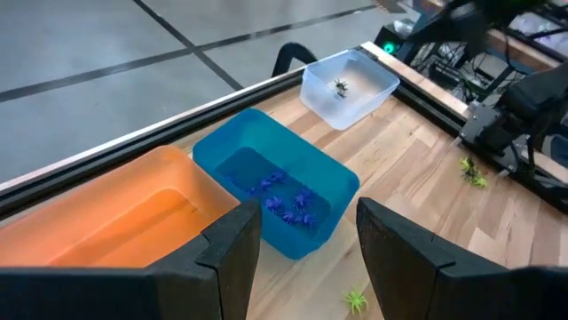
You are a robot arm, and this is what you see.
Which should be considered farther from the gripper's fingertips, the green spider at (356, 299) or the teal bin at (261, 161)?
the teal bin
Would moving the gripper left take it away from the orange bin at (117, 222)? Answer yes or no.
no
Is 7.5 centimetres forward too far, in the sense that the gripper's fingertips would go past the orange bin at (117, 222)? Answer yes or no.
no
